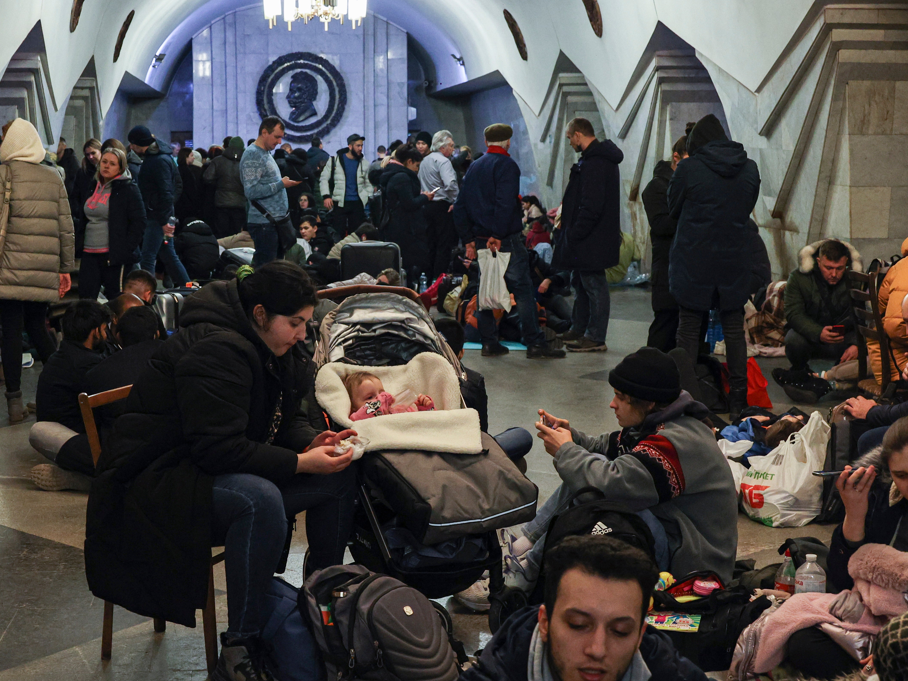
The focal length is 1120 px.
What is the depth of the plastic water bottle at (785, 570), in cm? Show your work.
Endpoints: (786, 549), (784, 591)
Physical size ≈ 13.3 cm
Size in pixels = √((786 - 784)² + (591 - 549)²) = 42 px
Depth = focal length × physical size / size in pixels = 1120 × 13.3 / 42 = 354.7 cm
